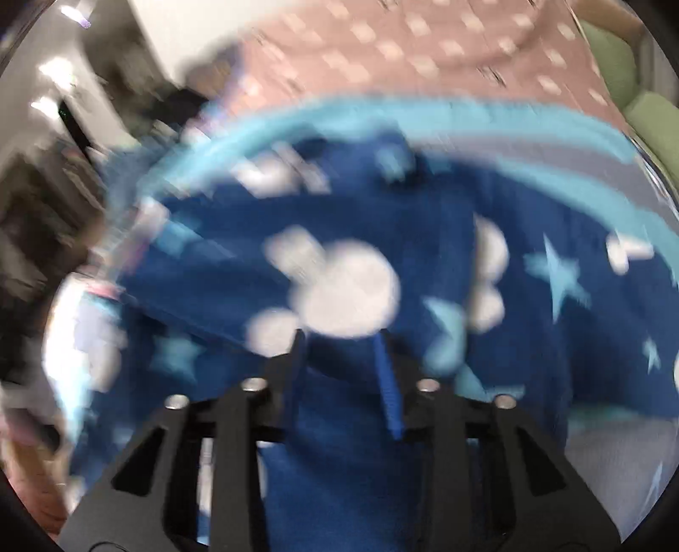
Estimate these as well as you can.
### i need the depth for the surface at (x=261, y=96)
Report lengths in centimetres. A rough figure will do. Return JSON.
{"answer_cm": 68}

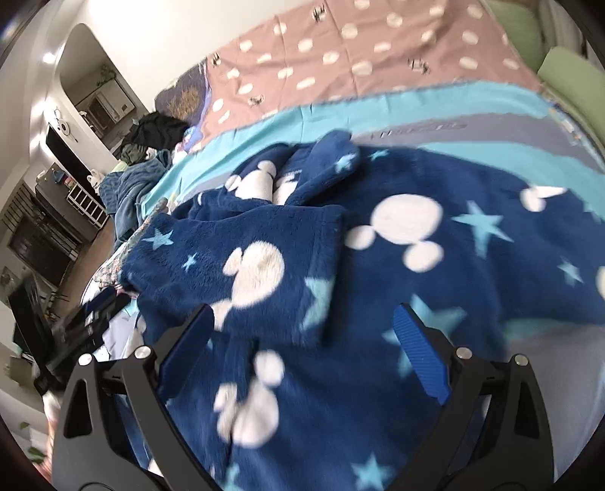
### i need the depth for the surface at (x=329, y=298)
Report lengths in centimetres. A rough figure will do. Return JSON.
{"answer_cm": 16}

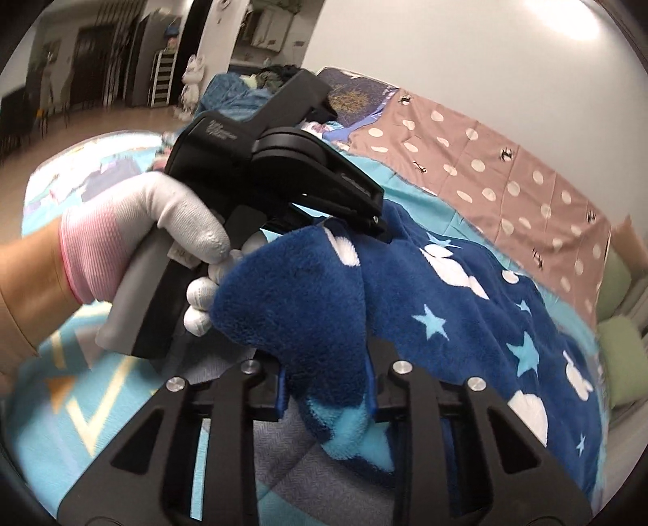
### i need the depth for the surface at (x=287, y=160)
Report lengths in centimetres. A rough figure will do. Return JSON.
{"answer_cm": 11}

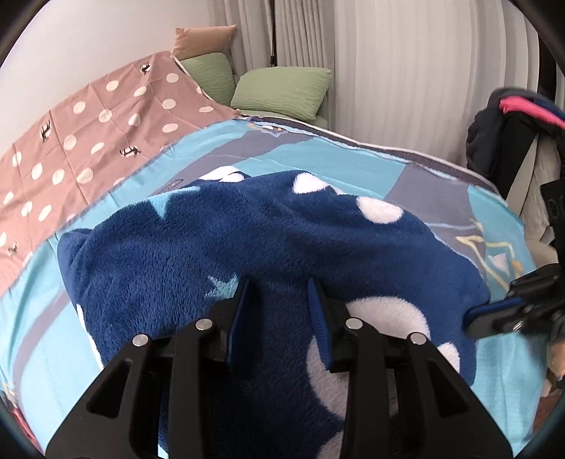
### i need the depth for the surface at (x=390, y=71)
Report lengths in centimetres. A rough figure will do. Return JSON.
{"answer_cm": 71}

